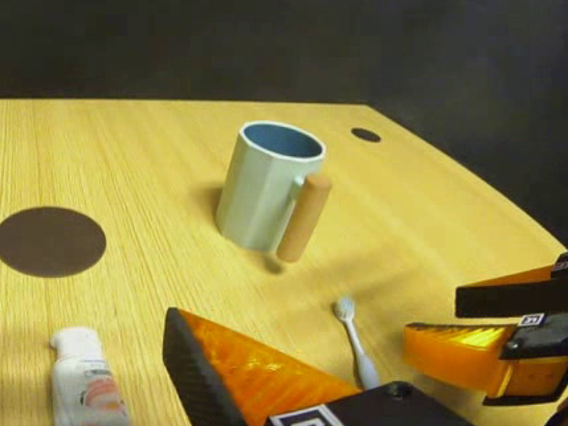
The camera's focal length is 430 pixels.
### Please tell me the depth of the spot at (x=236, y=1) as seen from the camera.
59cm.

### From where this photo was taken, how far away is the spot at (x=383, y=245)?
47cm.

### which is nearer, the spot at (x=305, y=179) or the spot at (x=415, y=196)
The spot at (x=305, y=179).

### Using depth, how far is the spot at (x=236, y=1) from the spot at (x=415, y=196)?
42cm.

